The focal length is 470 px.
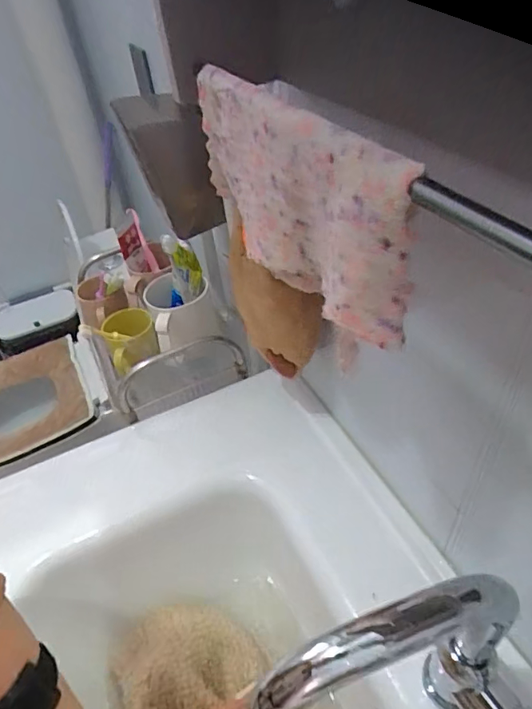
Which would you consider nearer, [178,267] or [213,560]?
[213,560]

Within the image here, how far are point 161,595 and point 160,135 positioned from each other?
547 millimetres

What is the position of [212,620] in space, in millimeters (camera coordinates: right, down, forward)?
(-55, 272, 484)

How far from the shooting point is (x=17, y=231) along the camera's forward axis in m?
1.451

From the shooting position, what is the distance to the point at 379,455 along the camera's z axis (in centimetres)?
51.5

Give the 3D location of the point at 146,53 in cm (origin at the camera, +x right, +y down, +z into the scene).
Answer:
(-19.3, -48.5, 76.5)

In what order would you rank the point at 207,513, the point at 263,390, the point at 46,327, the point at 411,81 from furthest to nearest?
the point at 46,327 > the point at 263,390 > the point at 207,513 > the point at 411,81

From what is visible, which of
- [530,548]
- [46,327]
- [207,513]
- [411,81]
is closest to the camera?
[530,548]

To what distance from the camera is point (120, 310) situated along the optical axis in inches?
27.55

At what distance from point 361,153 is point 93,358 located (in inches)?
45.75

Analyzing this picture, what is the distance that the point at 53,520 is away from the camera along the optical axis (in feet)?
1.920

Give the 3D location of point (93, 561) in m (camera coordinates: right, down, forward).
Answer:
(-0.190, 0.229, 0.523)

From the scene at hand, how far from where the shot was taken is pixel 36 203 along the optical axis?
4.604ft

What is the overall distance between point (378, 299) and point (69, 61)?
130.6 cm

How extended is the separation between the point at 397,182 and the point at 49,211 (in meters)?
1.457

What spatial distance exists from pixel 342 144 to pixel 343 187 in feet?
0.058

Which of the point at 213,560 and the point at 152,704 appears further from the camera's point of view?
the point at 213,560

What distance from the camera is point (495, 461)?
33.4cm

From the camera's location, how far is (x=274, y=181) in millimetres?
281

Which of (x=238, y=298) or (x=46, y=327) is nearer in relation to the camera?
(x=238, y=298)

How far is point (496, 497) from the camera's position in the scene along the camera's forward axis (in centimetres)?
34.7

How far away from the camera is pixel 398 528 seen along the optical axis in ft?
1.666

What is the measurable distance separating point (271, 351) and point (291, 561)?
0.238 m
